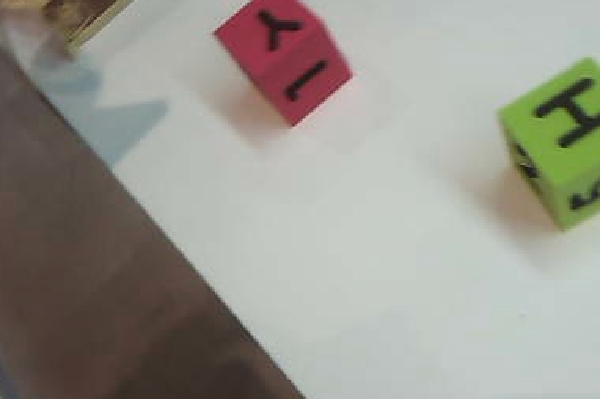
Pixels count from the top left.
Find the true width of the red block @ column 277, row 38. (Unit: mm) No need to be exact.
approximately 69 millimeters

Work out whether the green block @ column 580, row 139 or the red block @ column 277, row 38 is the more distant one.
the red block

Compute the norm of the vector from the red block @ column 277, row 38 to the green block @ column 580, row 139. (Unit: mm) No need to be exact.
approximately 181 millimeters

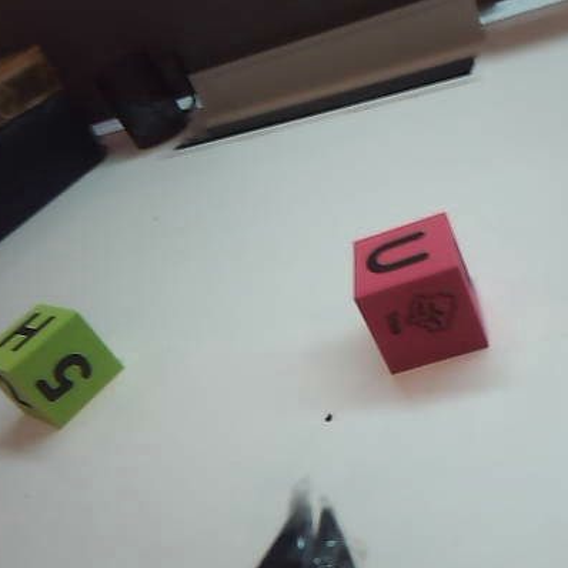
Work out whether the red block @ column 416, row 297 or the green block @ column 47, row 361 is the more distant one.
the green block

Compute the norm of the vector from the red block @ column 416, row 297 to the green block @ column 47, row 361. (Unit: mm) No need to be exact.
approximately 231 millimeters

